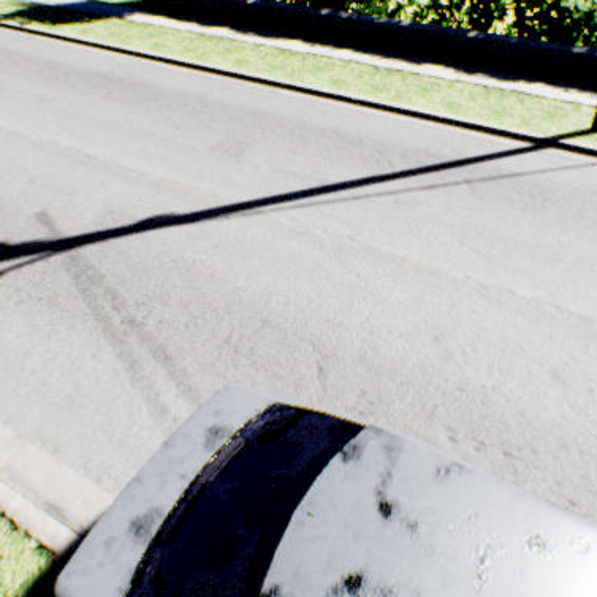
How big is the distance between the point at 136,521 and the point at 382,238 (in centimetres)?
478

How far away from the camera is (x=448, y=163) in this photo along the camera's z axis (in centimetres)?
838

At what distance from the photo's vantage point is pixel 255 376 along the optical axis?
535cm

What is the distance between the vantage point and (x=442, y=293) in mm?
6098

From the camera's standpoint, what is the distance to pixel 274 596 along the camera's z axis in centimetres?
248

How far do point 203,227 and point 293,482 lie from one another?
4.91 meters

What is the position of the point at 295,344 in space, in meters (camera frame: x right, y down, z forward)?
(-0.02, 0.46, 5.62)

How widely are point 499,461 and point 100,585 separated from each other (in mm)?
3246

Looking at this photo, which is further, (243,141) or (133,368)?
(243,141)

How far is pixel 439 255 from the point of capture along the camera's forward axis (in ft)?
21.7

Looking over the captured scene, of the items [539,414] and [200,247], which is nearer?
[539,414]

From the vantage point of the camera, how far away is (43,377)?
5.45 meters

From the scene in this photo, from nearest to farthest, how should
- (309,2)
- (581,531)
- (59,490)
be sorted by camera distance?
(581,531) < (59,490) < (309,2)

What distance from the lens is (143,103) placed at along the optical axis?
10.4m

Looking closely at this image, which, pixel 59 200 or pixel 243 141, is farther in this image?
pixel 243 141

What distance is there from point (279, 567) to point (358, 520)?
1.39 feet

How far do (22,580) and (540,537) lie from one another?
3541 mm

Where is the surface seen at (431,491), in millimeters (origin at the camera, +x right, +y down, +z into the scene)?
(700, 979, 2739)

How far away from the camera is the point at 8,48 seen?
13.2 meters

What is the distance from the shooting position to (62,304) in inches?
244

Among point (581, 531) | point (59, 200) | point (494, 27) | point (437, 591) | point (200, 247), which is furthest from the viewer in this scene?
point (494, 27)

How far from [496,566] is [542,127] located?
29.1 feet

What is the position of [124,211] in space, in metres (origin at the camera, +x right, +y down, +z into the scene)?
(-2.54, -1.32, 7.54)
